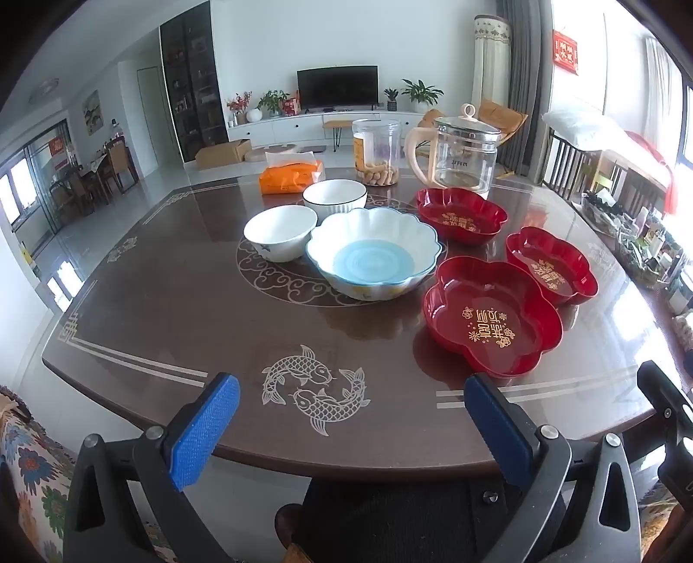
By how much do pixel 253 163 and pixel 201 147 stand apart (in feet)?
3.352

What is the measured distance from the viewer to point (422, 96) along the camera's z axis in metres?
2.110

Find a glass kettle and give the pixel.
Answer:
(463, 156)

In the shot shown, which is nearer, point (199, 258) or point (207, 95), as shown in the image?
point (199, 258)

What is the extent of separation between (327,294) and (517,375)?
245 millimetres

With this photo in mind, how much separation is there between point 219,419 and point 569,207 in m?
0.897

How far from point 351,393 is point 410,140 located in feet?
1.631

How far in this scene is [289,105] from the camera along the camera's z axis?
7.458ft

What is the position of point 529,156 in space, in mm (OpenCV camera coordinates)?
(1711, -1362, 1863)

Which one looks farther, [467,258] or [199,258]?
[199,258]

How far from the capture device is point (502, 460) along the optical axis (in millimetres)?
67

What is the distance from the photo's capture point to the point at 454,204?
1.590 feet

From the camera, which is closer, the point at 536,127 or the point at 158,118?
the point at 536,127

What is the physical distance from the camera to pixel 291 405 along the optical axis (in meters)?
0.244

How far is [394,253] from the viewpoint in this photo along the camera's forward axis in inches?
15.11

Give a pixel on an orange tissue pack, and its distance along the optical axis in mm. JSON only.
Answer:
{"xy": [291, 176], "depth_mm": 552}

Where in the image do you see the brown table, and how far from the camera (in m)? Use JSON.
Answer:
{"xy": [173, 311], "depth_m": 0.337}

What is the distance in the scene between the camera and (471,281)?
13.10 inches

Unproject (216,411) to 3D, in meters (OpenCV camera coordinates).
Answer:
(-0.050, 0.042, 0.084)

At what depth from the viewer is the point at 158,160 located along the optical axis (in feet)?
10.234
